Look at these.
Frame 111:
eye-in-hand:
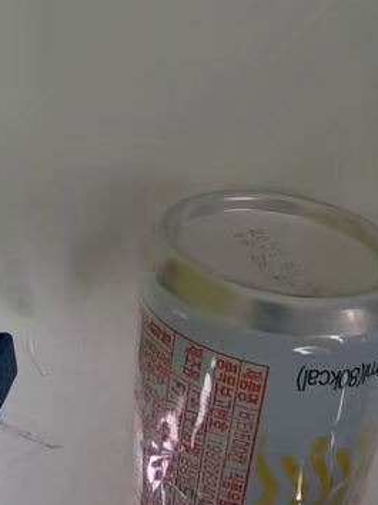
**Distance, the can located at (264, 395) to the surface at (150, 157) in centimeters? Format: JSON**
{"estimate_cm": 6.5}

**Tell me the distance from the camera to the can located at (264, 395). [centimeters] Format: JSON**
{"estimate_cm": 8.8}

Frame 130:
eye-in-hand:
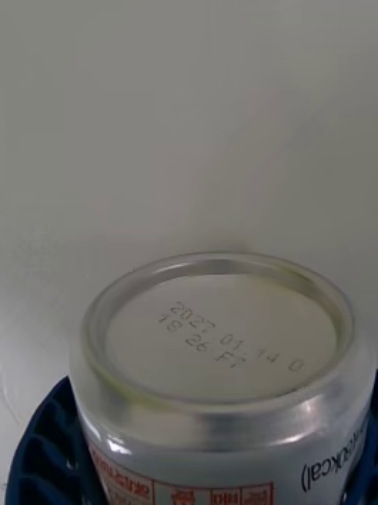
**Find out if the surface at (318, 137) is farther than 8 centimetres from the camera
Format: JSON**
{"estimate": true}

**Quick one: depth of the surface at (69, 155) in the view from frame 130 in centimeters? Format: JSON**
{"estimate_cm": 12.1}

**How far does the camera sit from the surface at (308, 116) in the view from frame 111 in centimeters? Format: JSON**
{"estimate_cm": 11.9}

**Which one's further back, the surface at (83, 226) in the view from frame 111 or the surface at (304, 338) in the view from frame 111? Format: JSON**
{"estimate": "surface at (83, 226) in the view from frame 111"}

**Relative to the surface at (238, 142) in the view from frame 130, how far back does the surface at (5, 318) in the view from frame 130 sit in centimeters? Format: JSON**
{"estimate_cm": 3.0}

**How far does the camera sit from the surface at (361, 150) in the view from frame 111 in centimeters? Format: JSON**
{"estimate_cm": 12.0}

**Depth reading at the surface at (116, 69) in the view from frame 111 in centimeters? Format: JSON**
{"estimate_cm": 12.4}

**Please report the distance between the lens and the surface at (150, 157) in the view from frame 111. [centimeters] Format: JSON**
{"estimate_cm": 13.1}

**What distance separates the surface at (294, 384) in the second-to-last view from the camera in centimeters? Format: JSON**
{"estimate_cm": 8.6}

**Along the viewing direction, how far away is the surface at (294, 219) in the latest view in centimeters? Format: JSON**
{"estimate_cm": 11.8}

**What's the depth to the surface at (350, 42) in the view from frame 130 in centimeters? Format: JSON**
{"estimate_cm": 10.1}

